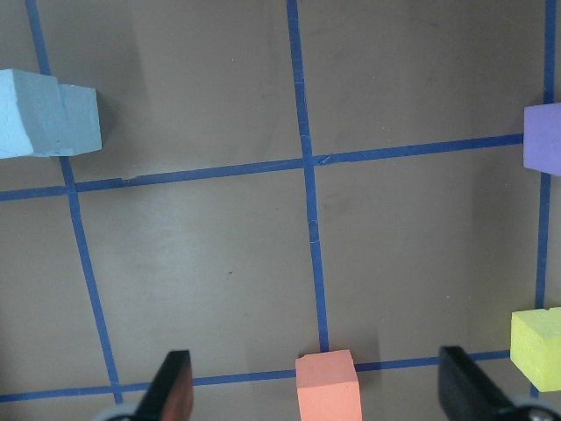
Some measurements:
What's the z-distance of pixel [119, 131] from the camera in cm? Just the number.
40.3
Could you check if pixel [317, 386] is closer to the camera than 30 cm? Return a boolean.
false
What's the depth of pixel [315, 223] in this frame in cm? Just the number.
42.2
How far away does pixel [228, 115] sit from the point where this was shot in cm? Just the number.
39.8
